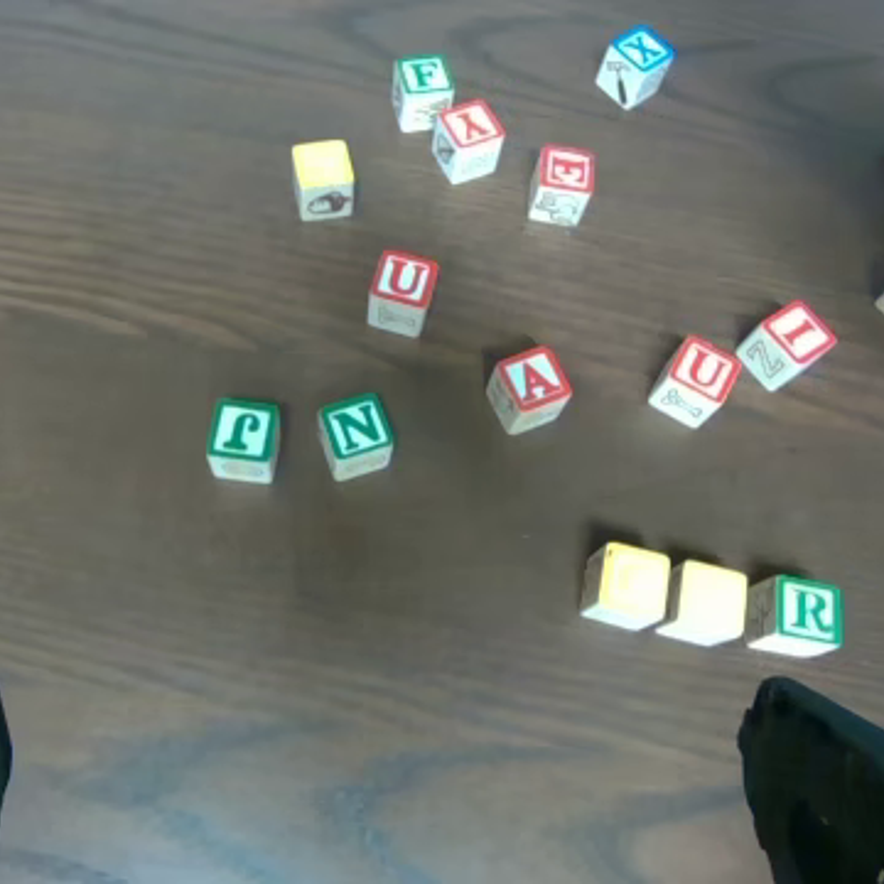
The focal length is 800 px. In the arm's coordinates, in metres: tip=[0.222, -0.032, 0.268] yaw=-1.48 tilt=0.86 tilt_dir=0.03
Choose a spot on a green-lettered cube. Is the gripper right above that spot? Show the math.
Green-lettered cube: pixel (246, 421)
Spot straight below the gripper: (319, 767)
Gap right in the image: about -0.040 m
Gap up in the image: about 0.150 m
Image right, in the arm's axes = (cos(yaw), sin(yaw)) = (cos(-1.48), sin(-1.48)) = (0.091, -0.996)
Image up, in the arm's axes = (-sin(yaw), cos(yaw)) = (0.996, 0.091)
Move = gap right * image right + gap up * image up = -0.040 * (0.091, -0.996) + 0.150 * (0.996, 0.091) = (0.146, 0.053) m
Target = tip + move = (0.222, -0.032) + (0.146, 0.053) = (0.368, 0.021) m
Distance to move = sqrt(0.146^2 + 0.053^2) = 0.155 m
Lined up (within 0.02 m)? 0.155 >= 0.02, so no
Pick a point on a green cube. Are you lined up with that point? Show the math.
Green cube: pixel (796, 605)
Spot straight below the gripper: (319, 767)
Gap right in the image: about 0.212 m
Gap up in the image: about 0.067 m
Image right, in the arm's axes = (cos(yaw), sin(yaw)) = (cos(-1.48), sin(-1.48)) = (0.091, -0.996)
Image up, in the arm's axes = (-sin(yaw), cos(yaw)) = (0.996, 0.091)
Move = gap right * image right + gap up * image up = 0.212 * (0.091, -0.996) + 0.067 * (0.996, 0.091) = (0.086, -0.205) m
Target = tip + move = (0.222, -0.032) + (0.086, -0.205) = (0.308, -0.237) m
Distance to move = sqrt(0.086^2 + (-0.205)^2) = 0.222 m
Lined up (within 0.02 m)? 0.222 >= 0.02, so no
